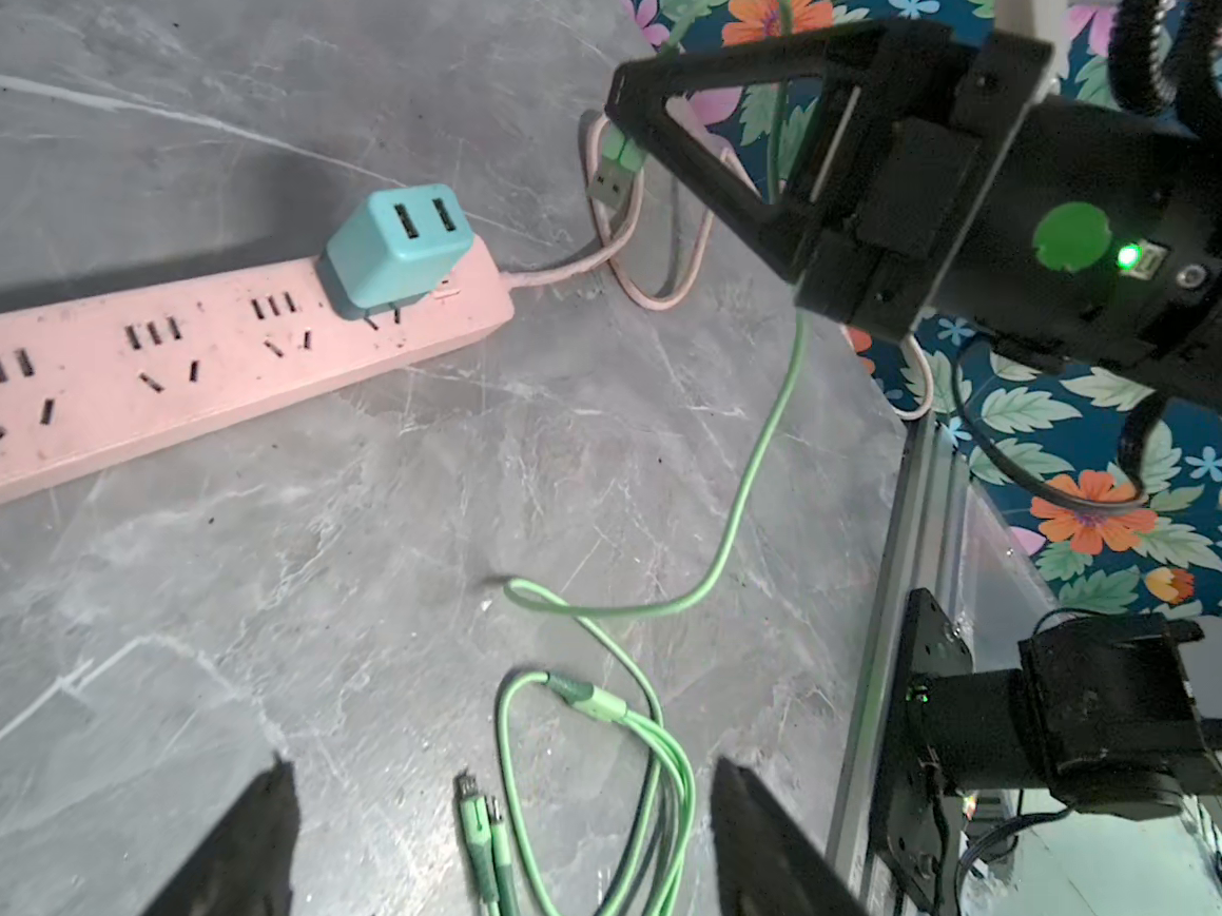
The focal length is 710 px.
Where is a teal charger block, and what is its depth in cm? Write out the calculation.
Location: (407, 237)
Endpoints: (322, 282), (463, 212)
Size in pixels = sqrt((463 - 322)^2 + (282 - 212)^2) = 157 px
True size ≈ 5.6 cm
Depth = focal length * true size / size in pixels = 710 * 5.6 / 157 = 25.3 cm
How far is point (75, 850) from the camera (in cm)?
19.0
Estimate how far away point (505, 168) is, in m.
0.412
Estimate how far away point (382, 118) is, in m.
0.361
